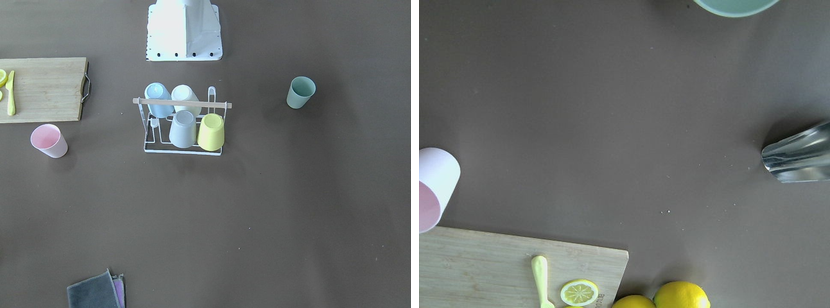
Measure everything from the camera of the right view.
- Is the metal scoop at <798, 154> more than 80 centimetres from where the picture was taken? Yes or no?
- no
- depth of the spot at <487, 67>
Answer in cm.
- about 32.9 centimetres
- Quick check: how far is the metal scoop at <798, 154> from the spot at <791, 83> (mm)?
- about 96 millimetres
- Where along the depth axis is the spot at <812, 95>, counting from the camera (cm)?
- about 38.8 centimetres
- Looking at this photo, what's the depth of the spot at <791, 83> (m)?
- about 0.377 metres
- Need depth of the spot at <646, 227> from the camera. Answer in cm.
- about 45.3 centimetres
